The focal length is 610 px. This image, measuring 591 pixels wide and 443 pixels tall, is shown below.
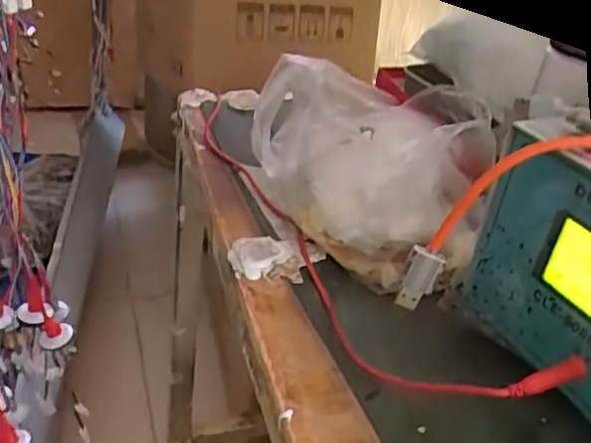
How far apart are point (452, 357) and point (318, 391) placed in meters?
0.11

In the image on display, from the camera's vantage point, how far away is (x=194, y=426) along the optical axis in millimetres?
956

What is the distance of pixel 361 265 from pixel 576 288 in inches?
5.56

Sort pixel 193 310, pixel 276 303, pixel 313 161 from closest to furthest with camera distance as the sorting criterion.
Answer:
1. pixel 276 303
2. pixel 313 161
3. pixel 193 310

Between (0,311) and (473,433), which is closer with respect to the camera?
(473,433)

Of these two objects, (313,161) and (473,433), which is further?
(313,161)

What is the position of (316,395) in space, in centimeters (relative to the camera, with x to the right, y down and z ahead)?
(1.2, 9.5, 33.3)

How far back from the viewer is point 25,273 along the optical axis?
0.67m

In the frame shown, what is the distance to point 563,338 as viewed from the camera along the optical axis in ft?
1.06

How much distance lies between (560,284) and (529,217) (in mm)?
39

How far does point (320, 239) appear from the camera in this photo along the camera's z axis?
1.408ft

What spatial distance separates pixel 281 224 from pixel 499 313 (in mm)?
175

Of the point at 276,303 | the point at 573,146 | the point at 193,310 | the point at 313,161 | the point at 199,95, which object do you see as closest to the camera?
the point at 573,146

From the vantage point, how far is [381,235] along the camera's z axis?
0.39m

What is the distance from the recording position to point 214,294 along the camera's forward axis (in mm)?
837

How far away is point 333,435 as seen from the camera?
0.31 meters

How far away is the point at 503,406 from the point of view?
33.9 centimetres

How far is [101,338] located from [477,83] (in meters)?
1.09

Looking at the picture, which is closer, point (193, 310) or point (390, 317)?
point (390, 317)

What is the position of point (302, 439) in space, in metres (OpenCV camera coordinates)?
(0.004, 0.110, 0.309)

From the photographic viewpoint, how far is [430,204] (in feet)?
1.32

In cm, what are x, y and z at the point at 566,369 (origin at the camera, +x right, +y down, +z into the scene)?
(13.8, 7.6, 31.4)

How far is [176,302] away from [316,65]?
0.48m
